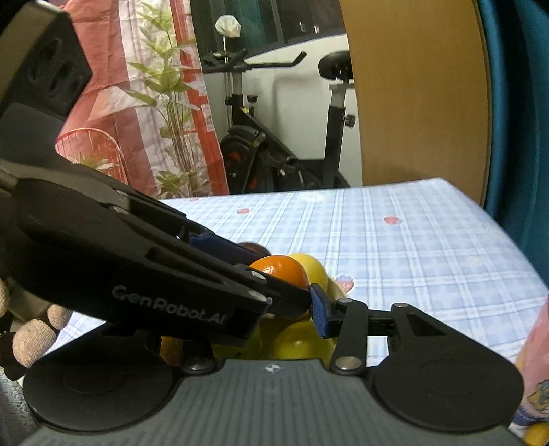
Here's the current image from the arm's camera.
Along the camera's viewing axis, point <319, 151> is 130 centimeters out.
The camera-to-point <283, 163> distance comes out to 89 centimeters.
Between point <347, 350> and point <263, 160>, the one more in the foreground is point <347, 350>.
